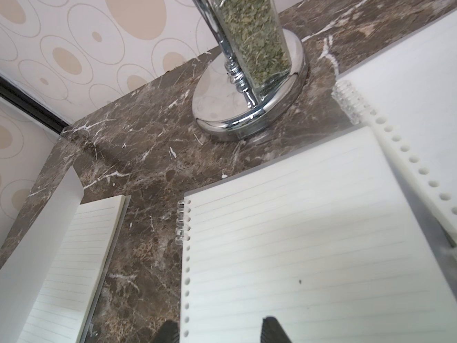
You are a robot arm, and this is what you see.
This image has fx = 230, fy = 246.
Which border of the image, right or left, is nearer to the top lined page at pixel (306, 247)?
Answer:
right
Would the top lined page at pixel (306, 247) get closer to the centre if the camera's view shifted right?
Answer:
yes
